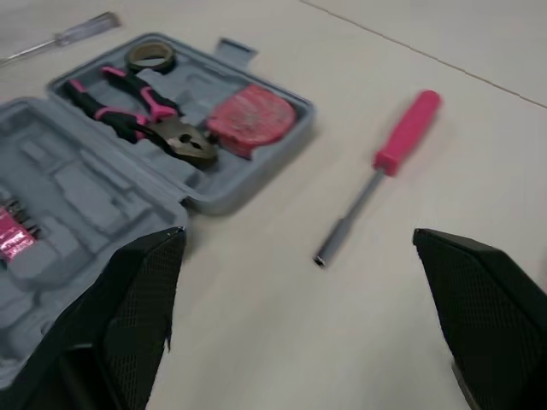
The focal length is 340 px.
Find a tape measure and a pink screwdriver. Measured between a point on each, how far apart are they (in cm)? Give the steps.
Tape measure: pixel (253, 119), depth ≈ 24.6 cm
Pink screwdriver: pixel (407, 134), depth ≈ 23.5 cm
Difference across the image ≈ 10.9 cm
Depth difference = 24.6 − 23.5 = 1.1 cm
Distance = √(difference across the image² + depth difference²) = √(10.9² + 1.1²) = 11.0 cm
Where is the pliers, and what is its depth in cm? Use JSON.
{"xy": [179, 138], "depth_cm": 23.7}
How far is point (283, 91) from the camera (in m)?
0.265
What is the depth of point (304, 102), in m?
0.255
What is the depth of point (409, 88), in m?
0.286
